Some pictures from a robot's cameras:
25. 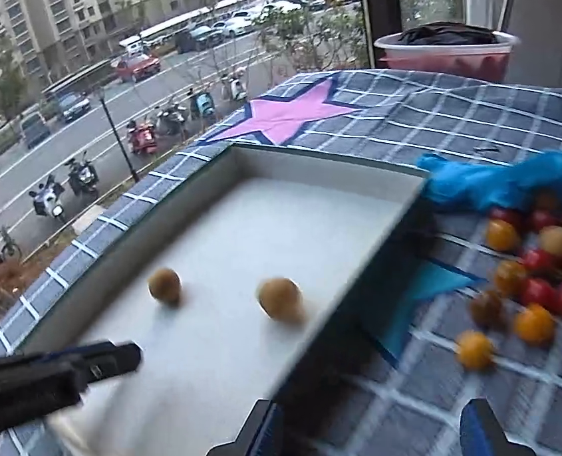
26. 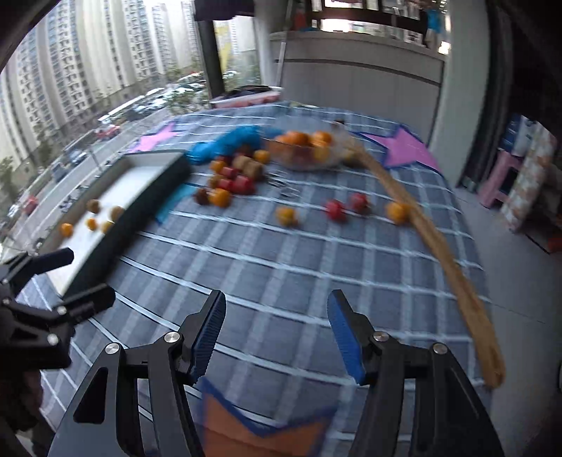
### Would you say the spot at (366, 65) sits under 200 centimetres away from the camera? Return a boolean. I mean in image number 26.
True

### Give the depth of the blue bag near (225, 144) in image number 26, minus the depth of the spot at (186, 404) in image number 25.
8.3 centimetres.

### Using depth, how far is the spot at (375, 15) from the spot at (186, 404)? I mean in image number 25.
123.7 centimetres.

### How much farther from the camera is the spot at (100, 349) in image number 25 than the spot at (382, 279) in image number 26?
5.1 centimetres.

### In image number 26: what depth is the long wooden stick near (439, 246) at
17.3 centimetres.

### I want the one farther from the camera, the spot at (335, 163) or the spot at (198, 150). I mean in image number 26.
The spot at (198, 150).

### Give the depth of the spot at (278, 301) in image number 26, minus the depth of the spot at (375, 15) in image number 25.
-96.4 centimetres.

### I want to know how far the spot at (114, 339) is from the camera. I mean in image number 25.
27.8 centimetres.

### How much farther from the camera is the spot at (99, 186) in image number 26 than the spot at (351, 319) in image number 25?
9.0 centimetres.

